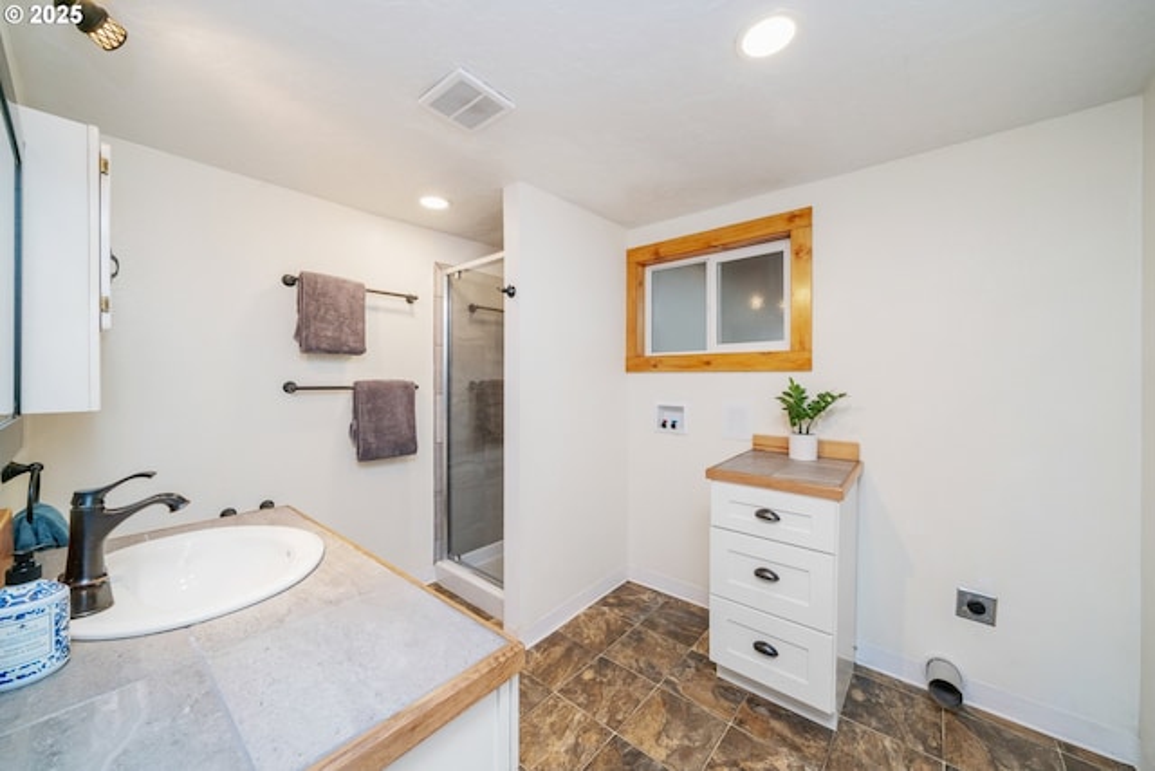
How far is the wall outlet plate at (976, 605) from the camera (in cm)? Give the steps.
Opposite edges: (955, 601), (997, 612)
Physical size ≈ 16.7 cm
Size in the image = √((997 - 955)² + (612 - 601)²) = 43 px
Focal length ≈ 420 px
Distance from the camera = focal length × physical size / size in the image = 420 × 16.7 / 43 = 163.1 cm
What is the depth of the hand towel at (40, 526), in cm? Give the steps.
Opposite edges: (13, 527), (68, 527)
Physical size ≈ 12.8 cm
Size in the image = 68 - 13 = 55 px
Distance from the camera = focal length × physical size / size in the image = 420 × 12.8 / 55 = 97.7 cm
